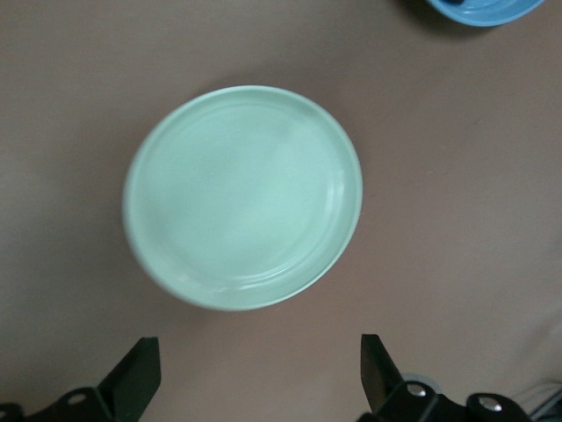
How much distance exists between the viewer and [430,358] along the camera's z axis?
1.567 feet

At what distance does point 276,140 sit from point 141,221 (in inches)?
5.09

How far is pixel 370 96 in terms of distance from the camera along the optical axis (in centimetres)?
30.8

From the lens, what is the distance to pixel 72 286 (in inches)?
11.60

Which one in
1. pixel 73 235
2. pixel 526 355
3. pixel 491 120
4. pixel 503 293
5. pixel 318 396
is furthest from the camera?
pixel 526 355

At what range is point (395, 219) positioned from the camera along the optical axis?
36.8 centimetres

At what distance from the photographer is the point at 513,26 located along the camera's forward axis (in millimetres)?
322

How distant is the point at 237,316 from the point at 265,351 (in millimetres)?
62

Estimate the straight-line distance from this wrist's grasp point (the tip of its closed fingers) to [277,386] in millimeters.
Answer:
287

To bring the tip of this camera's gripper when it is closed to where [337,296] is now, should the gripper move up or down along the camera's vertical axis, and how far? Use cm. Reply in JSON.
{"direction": "down", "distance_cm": 3.1}

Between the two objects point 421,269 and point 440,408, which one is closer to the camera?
point 440,408

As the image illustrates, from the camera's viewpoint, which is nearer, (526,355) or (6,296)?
(6,296)

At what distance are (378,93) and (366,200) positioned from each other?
10.3 centimetres

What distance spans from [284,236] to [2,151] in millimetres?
230

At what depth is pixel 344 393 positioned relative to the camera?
0.453 m

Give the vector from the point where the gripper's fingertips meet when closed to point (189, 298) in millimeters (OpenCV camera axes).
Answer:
(-74, 13, 140)

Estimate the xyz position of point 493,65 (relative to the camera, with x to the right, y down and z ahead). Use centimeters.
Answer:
(20.7, -14.7, 33.2)

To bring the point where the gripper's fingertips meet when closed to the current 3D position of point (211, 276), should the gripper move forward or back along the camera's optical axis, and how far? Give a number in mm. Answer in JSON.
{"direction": "forward", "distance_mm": 151}

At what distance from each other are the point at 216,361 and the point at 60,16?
33.6cm

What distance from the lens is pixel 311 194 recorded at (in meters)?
0.318

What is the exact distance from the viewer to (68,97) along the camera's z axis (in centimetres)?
24.3

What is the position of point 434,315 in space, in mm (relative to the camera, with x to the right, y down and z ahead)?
(198, 132, 445)

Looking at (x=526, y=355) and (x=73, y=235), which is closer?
(x=73, y=235)

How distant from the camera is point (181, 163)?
0.273 meters

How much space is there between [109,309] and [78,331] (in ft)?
0.115

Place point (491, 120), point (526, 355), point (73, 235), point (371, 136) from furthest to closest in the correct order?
1. point (526, 355)
2. point (491, 120)
3. point (371, 136)
4. point (73, 235)

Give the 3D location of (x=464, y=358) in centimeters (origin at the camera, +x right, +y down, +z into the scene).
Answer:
(26.9, 21.3, 50.1)
